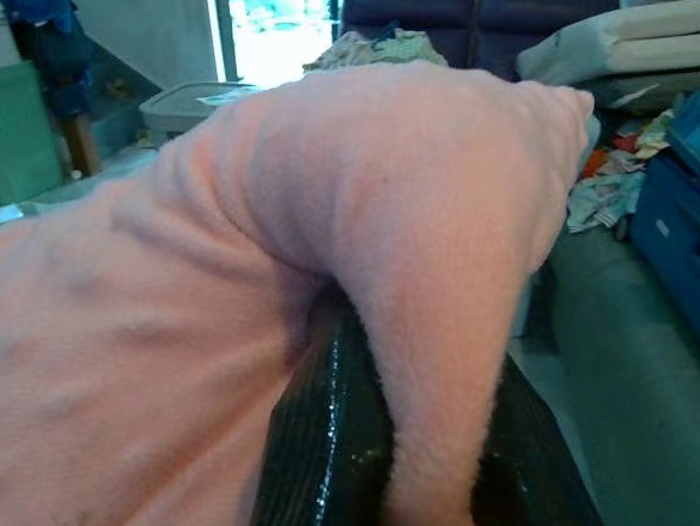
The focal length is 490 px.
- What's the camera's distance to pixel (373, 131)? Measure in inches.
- Somewhere near 3.1 inches.
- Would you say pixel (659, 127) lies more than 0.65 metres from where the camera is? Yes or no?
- Yes.
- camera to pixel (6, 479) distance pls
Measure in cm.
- Close to 8.8 centimetres.
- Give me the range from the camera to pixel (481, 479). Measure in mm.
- Roughly 58 millimetres.
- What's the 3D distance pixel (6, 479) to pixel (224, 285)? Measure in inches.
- Estimated: 2.0 inches.
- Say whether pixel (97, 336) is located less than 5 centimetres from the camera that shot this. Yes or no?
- No.
